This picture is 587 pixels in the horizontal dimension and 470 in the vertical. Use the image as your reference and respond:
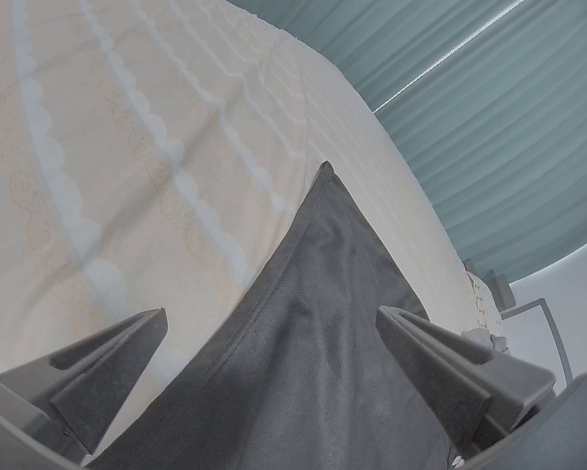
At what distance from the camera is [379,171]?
0.548 meters

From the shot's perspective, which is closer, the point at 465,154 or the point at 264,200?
the point at 264,200

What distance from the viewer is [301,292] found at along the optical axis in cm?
17.7

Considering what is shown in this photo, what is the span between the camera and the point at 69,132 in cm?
8.9

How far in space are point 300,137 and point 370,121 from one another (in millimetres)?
766

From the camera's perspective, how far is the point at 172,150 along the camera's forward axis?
0.466ft

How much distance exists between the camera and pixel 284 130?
0.271 m

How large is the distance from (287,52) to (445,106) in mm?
1224

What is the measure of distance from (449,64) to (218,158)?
1633mm

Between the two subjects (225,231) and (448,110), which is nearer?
(225,231)

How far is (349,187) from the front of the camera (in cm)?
34.3

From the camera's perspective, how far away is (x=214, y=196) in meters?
0.159

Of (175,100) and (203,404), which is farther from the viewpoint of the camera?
(175,100)

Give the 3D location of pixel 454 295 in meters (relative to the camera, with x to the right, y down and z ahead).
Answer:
(0.558, 0.221, 0.704)

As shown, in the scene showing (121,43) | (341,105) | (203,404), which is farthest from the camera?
(341,105)

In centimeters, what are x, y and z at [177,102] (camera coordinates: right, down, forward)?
(-10.0, -11.3, 16.0)

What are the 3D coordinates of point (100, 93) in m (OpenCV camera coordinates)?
(-0.138, -0.098, 0.108)

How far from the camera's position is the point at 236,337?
0.416 ft

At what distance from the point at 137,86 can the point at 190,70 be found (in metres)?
0.079

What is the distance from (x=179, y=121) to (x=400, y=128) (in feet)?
5.105

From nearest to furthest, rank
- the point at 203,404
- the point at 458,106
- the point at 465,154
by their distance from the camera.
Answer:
the point at 203,404
the point at 458,106
the point at 465,154

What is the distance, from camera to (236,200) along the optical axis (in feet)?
0.571

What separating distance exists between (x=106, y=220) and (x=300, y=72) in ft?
1.793
